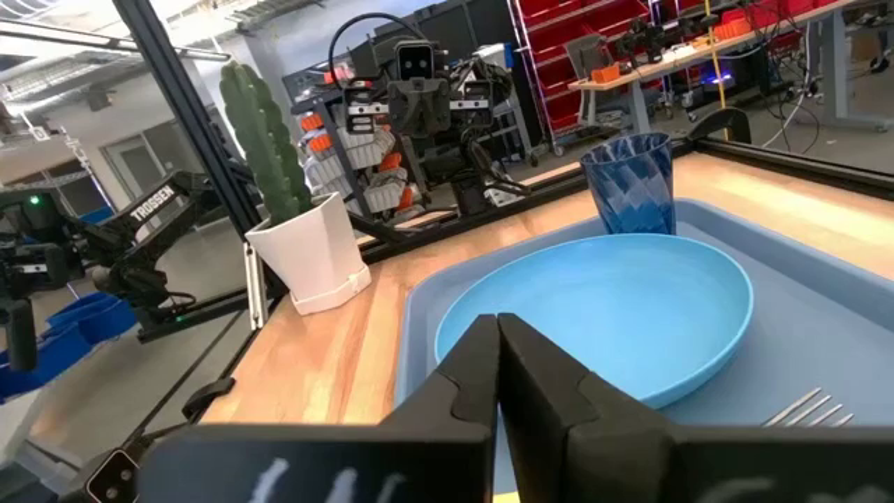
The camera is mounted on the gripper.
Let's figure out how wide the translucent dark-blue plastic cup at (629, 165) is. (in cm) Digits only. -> 7.5
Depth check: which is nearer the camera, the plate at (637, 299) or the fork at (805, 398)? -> fork
